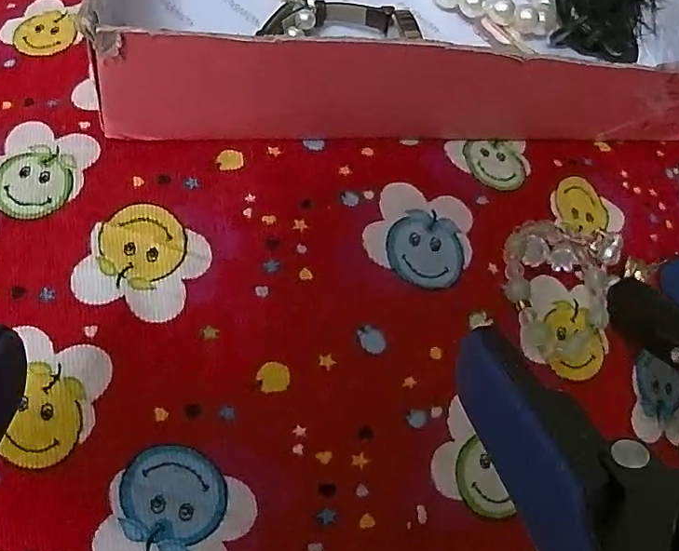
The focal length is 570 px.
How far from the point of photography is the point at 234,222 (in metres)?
0.17

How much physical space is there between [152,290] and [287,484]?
66 mm

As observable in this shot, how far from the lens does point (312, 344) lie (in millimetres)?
164

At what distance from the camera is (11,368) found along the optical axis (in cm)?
9.8

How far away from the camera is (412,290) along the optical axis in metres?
0.18

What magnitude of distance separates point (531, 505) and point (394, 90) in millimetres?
132

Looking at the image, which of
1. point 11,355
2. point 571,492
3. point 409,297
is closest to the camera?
point 571,492

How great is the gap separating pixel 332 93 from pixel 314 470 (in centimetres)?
11.1

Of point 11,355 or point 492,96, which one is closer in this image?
point 11,355

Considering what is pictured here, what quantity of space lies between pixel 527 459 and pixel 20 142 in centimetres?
17.4

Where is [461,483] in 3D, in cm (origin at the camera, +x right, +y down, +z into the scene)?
(3.6, 5.9, 15.4)

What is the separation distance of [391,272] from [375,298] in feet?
0.04

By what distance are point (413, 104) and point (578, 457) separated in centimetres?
13.3

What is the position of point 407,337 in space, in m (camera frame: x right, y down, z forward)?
(0.021, 0.019, 0.172)

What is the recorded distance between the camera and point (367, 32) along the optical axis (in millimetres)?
223

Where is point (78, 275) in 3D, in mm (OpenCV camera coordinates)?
(-74, 1, 153)

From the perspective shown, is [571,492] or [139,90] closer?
[571,492]

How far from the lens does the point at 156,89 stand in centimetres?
15.7

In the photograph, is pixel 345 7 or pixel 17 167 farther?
pixel 345 7

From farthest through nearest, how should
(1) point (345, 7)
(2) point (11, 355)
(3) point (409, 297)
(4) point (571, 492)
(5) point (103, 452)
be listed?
(1) point (345, 7) > (3) point (409, 297) > (5) point (103, 452) > (2) point (11, 355) > (4) point (571, 492)

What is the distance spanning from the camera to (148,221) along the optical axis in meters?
0.17

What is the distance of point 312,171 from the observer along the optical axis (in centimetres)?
19.0

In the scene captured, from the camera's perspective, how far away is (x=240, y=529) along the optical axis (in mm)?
135
